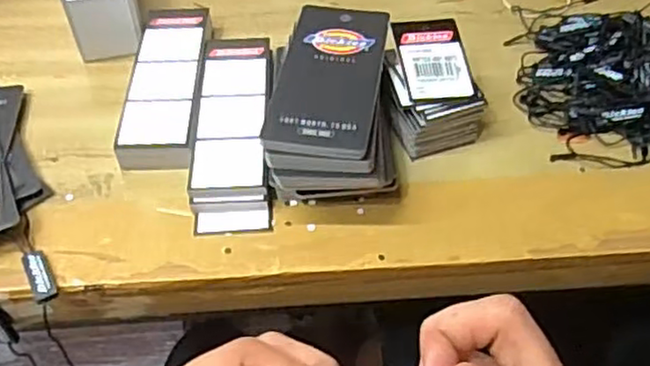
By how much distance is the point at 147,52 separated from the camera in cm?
39.3

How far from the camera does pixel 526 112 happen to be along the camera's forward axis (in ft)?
1.231

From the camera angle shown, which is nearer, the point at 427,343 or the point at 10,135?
the point at 427,343

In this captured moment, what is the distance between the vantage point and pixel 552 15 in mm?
438

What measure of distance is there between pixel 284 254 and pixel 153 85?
129 millimetres

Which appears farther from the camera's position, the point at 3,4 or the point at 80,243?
the point at 3,4

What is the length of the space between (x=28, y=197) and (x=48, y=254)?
38mm

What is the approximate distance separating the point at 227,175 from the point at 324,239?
5.9cm

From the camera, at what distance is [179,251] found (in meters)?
0.318

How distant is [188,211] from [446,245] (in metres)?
0.127

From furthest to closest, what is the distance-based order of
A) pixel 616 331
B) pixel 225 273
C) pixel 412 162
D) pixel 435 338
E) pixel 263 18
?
pixel 616 331 → pixel 263 18 → pixel 412 162 → pixel 225 273 → pixel 435 338

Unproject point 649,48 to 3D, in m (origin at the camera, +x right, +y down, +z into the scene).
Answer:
(0.187, -0.077, 0.381)

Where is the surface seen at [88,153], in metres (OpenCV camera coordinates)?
(-0.126, -0.016, 0.360)

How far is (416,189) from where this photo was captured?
342 millimetres

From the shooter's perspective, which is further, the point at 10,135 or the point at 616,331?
the point at 616,331

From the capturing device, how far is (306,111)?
0.320m

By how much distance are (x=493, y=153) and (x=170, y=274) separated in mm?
178

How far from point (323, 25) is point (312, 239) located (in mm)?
121

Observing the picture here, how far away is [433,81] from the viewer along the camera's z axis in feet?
1.148

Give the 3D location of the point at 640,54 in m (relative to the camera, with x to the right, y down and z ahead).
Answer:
(0.181, -0.074, 0.379)

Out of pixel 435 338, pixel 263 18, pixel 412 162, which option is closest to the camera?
pixel 435 338

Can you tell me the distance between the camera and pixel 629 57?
38.0cm

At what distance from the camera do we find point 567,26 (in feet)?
1.324
